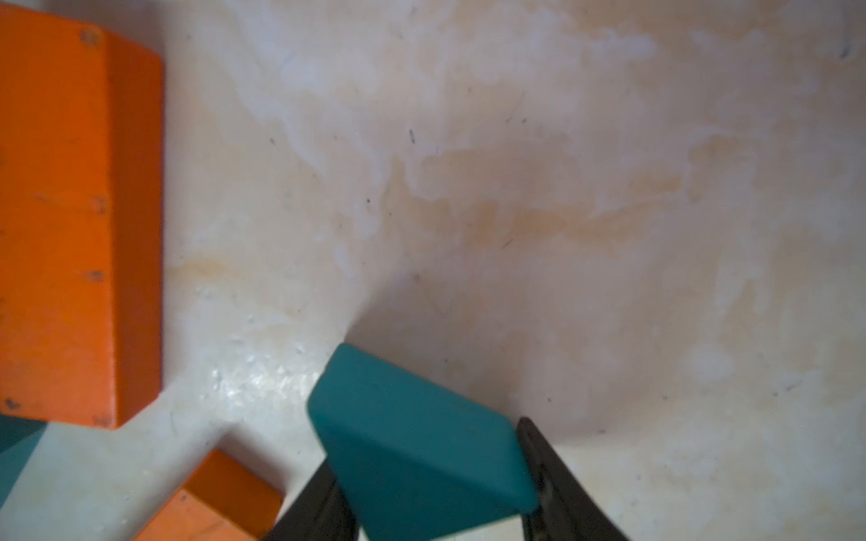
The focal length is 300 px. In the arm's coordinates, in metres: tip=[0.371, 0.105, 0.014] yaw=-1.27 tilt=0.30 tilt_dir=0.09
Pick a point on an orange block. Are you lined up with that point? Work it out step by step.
Orange block: pixel (79, 80)
Going straight down, the gripper lands at: (434, 441)
Offset right in the picture ≈ -0.078 m
Offset up in the picture ≈ 0.091 m
Picture right, in the arm's axes = (cos(yaw), sin(yaw)) = (cos(-1.27), sin(-1.27)) = (0.296, -0.955)
Picture up, in the arm's axes = (-sin(yaw), cos(yaw)) = (0.955, 0.296)
Move = offset right × picture right + offset up × picture up = -0.078 × (0.296, -0.955) + 0.091 × (0.955, 0.296) = (0.064, 0.101) m
Target = tip + move = (0.371, 0.105) + (0.064, 0.101) = (0.435, 0.206) m
Length of the move = √(0.064² + 0.101²) = 0.120 m
Lined up (within 0.02 m)? 0.120 ≥ 0.02, so no
